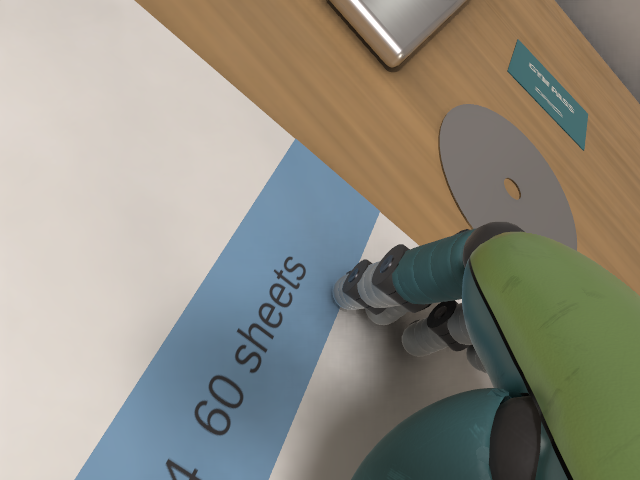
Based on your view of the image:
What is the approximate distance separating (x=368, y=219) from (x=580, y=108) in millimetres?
301

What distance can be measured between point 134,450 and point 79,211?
73mm

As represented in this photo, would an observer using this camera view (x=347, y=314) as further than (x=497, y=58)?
No

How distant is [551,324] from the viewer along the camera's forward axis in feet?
0.328

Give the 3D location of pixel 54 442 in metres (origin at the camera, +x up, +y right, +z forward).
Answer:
(-0.052, -0.068, 0.151)

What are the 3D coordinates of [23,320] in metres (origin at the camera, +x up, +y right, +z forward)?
(-0.022, -0.080, 0.159)

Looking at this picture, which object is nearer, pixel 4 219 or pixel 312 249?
pixel 4 219

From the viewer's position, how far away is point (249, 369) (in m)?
0.193

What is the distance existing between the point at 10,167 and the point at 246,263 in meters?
0.080

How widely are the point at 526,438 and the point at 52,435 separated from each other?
12.0 cm

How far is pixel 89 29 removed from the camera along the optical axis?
0.214 metres

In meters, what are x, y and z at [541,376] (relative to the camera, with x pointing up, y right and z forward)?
(-0.022, 0.035, 0.094)

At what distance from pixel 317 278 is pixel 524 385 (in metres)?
0.135

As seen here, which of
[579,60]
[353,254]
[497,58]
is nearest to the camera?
[353,254]

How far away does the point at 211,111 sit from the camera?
0.761 feet

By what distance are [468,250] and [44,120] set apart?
0.453ft

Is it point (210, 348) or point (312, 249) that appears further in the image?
point (312, 249)

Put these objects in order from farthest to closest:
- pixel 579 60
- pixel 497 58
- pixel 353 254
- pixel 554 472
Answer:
pixel 579 60
pixel 497 58
pixel 353 254
pixel 554 472

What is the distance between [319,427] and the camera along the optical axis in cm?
19.9

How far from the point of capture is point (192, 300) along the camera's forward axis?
192 mm

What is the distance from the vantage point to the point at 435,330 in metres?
0.214

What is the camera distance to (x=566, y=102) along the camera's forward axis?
462 millimetres

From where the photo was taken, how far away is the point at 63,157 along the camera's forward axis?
0.187m
